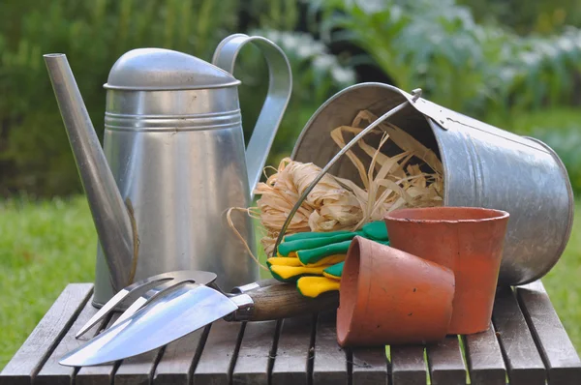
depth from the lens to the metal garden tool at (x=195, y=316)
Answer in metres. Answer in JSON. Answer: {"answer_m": 1.19}
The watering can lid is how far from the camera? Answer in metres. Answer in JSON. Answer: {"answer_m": 1.34}
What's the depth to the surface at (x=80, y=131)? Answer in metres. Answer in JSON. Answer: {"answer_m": 1.30}
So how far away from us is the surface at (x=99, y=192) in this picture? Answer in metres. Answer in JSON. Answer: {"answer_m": 1.31}
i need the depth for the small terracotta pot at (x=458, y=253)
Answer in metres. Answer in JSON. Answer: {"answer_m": 1.21}
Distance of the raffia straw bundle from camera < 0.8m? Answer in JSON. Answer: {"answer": false}
